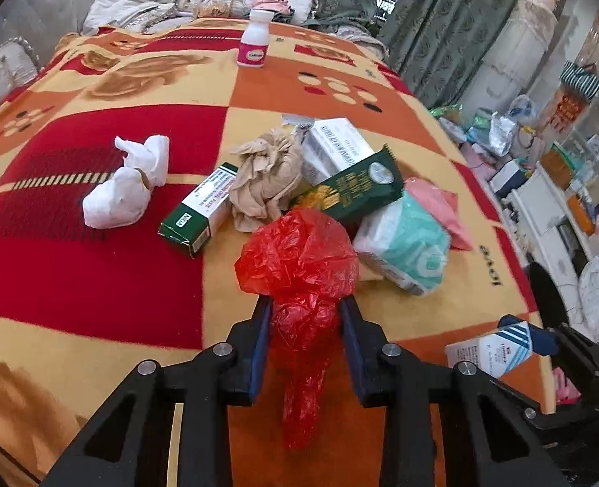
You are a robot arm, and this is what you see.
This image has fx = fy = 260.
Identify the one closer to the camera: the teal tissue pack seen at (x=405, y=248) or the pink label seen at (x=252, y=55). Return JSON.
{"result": "teal tissue pack"}
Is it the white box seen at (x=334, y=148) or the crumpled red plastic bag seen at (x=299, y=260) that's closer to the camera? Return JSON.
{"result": "crumpled red plastic bag"}
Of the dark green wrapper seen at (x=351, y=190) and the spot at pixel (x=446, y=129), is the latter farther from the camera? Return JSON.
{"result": true}
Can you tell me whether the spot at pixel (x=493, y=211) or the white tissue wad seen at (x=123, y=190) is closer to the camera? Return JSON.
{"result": "white tissue wad seen at (x=123, y=190)"}
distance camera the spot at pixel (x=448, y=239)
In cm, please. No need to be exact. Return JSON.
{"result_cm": 17}
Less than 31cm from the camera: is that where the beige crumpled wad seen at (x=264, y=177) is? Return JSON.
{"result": true}
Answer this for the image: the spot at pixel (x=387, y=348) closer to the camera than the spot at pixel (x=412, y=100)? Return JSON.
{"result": true}
